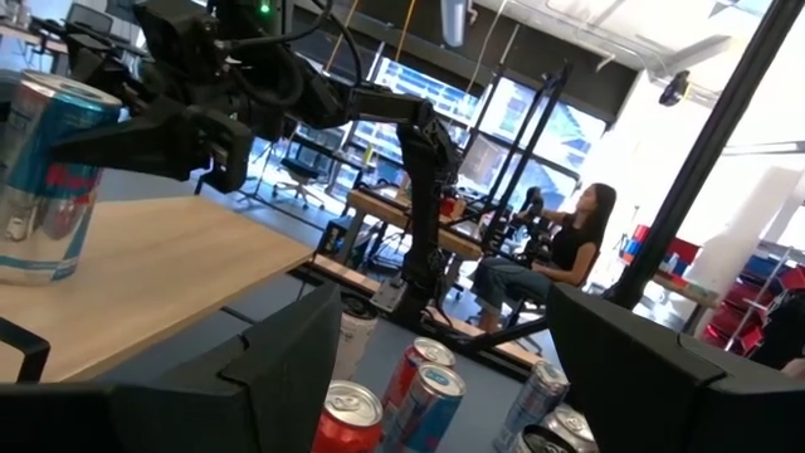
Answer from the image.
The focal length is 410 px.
[request] If this image were mirrored top-to-bottom, would the red-and-white can @ column 425, row 351 then be to the right or left of the blue Red Bull can @ column 59, row 107?
[reply] Right
[request] Scanning the image like a line of Arabic text, which would you come to first, the blue Red Bull can @ column 59, row 107 or the red-and-white can @ column 425, row 351?
[reply] The red-and-white can
[request] Using a heat-style depth colormap where near is light and far is dark, would the blue Red Bull can @ column 59, row 107 or the red-and-white can @ column 425, row 351 be the lighter patch? Answer the red-and-white can @ column 425, row 351 or the blue Red Bull can @ column 59, row 107.
[reply] The blue Red Bull can
[request] Which of the blue Red Bull can @ column 59, row 107 or the red-and-white can @ column 425, row 351 could a straight wire from the camera reach using the shorter length?
[reply] The blue Red Bull can
